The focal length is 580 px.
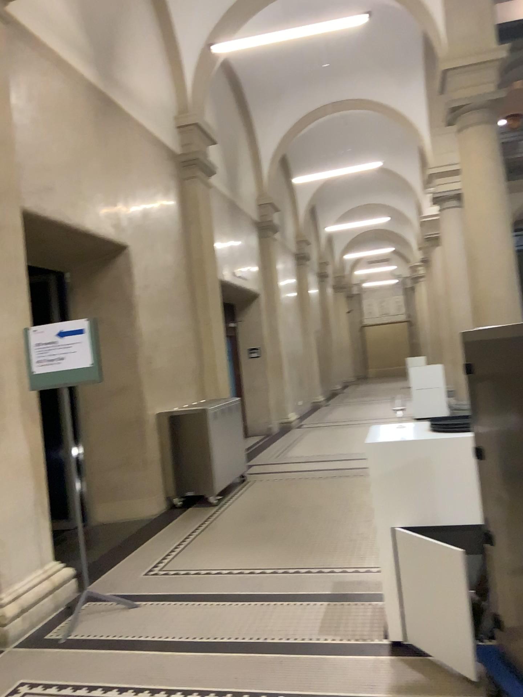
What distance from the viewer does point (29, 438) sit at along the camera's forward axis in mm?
3752

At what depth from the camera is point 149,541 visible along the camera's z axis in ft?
15.8

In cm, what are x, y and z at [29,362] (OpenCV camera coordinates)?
(-149, 10, 373)

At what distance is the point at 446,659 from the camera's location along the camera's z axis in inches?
100

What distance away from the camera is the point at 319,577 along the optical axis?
3732 millimetres

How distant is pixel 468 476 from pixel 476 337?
0.87m

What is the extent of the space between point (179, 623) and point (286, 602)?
0.62 m

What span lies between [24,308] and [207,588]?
2188 millimetres

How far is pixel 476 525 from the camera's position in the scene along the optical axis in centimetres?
266

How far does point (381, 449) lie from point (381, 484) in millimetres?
173

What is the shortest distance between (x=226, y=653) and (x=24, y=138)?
3.76 meters

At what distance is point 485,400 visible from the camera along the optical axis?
2.13 meters

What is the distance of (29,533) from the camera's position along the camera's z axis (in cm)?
369

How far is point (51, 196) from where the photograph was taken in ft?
14.8

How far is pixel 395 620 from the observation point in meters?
2.83

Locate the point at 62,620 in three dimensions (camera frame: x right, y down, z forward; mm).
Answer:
(-1178, 1617, 3424)

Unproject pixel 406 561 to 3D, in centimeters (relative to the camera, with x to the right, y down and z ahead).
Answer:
(67, 100, 272)
